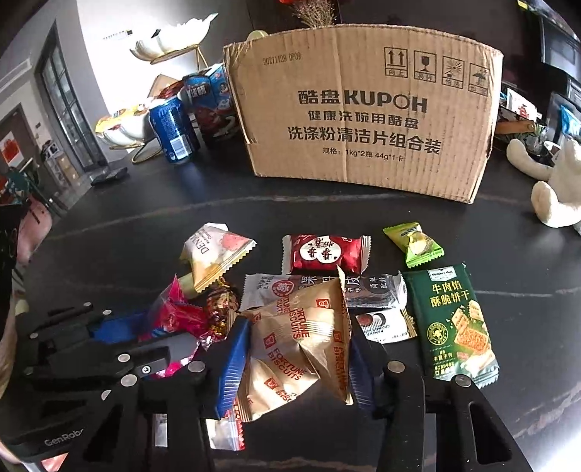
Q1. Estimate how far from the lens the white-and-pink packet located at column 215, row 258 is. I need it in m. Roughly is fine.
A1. Around 0.16 meters.

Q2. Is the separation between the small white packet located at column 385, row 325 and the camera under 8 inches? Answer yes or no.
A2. yes

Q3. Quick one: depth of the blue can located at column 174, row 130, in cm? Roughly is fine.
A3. The depth is 32 centimeters.

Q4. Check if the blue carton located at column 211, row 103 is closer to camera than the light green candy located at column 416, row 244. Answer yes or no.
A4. no

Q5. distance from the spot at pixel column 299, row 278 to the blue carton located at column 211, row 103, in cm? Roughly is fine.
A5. Approximately 34 centimeters.

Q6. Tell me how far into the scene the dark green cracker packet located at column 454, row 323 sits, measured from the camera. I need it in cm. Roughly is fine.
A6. That's 11 centimeters.

